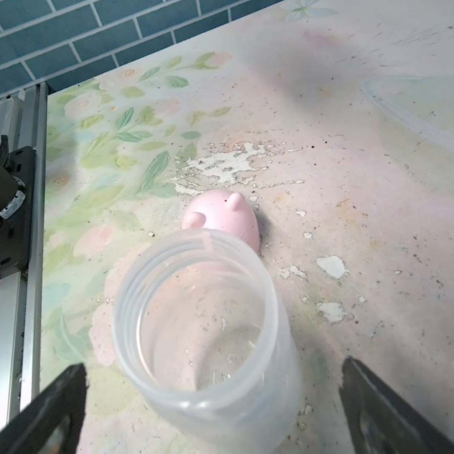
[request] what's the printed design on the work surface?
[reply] It has a faded pastel print of green leaves and pink flowers.
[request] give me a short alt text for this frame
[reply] A translucent plastic container and a small rounded pink object on a worn, patterned surface, seen from a gripper camera.
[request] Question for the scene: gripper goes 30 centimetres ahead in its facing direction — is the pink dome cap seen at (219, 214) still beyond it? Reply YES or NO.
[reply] NO
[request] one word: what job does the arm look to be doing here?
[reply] Manipulation
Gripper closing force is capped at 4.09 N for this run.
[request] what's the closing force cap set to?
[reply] 4.09 N
